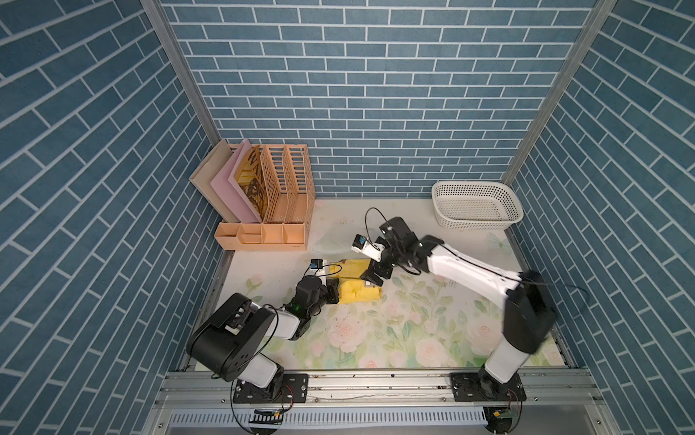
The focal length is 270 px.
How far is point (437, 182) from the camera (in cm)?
118.5
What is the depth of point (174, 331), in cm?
80.5
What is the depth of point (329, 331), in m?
0.856
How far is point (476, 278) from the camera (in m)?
0.517
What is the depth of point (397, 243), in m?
0.684
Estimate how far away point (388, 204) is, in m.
1.215
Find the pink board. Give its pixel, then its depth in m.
(227, 184), 0.877 m
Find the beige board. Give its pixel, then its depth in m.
(202, 178), 0.883 m
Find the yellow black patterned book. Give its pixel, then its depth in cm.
(250, 175), 100.6 cm
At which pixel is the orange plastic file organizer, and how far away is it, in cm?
(288, 221), 108.5 cm
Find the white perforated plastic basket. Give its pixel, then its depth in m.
(463, 204), 1.215 m
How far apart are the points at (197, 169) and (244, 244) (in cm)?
31.1
